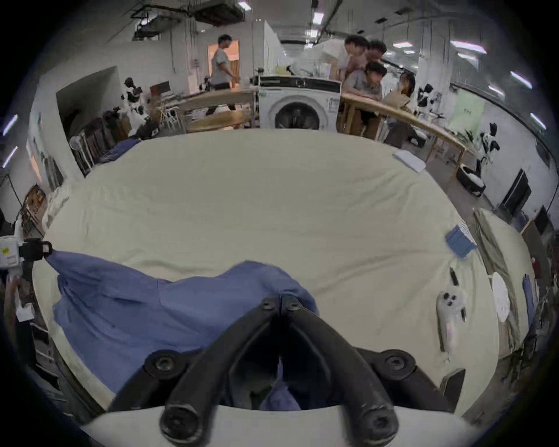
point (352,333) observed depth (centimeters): 19
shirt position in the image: (146,306)
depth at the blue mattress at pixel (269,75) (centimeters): Not found.
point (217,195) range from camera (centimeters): 38
